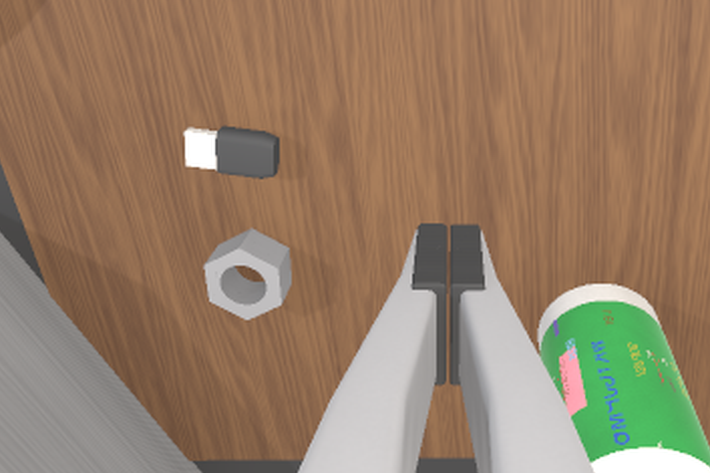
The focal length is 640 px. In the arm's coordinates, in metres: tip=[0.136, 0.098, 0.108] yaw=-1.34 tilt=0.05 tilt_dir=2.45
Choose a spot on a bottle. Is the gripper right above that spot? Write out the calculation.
Bottle: pixel (628, 401)
Where the gripper would land: (464, 67)
Error right in the picture ≈ 0.072 m
Error up in the picture ≈ -0.118 m
Picture right, in the arm's axes = (cos(yaw), sin(yaw)) = (cos(-1.34), sin(-1.34)) = (0.229, -0.973)
Picture up, in the arm's axes = (-sin(yaw), cos(yaw)) = (0.973, 0.229)
Move = error right * picture right + error up * picture up = 0.072 * (0.229, -0.973) + (-0.118) * (0.973, 0.229) = (-0.098, -0.097) m
Target = tip + move = (0.136, 0.098) + (-0.098, -0.097) = (0.038, 0.001) m
Length of the move = sqrt((-0.098)^2 + (-0.097)^2) = 0.138 m
Lined up (within 0.02 m)? 0.138 >= 0.02, so no
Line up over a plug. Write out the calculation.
Plug: pixel (234, 151)
Where the gripper would land: (464, 67)
Error right in the picture ≈ -0.110 m
Error up in the picture ≈ -0.041 m
Picture right, in the arm's axes = (cos(yaw), sin(yaw)) = (cos(-1.34), sin(-1.34)) = (0.229, -0.973)
Picture up, in the arm's axes = (-sin(yaw), cos(yaw)) = (0.973, 0.229)
Move = error right * picture right + error up * picture up = -0.110 * (0.229, -0.973) + (-0.041) * (0.973, 0.229) = (-0.065, 0.098) m
Target = tip + move = (0.136, 0.098) + (-0.065, 0.098) = (0.071, 0.196) m
Length of the move = sqrt((-0.065)^2 + 0.098^2) = 0.118 m
Lined up before the move (within 0.02 m)? 0.118 >= 0.02, so no
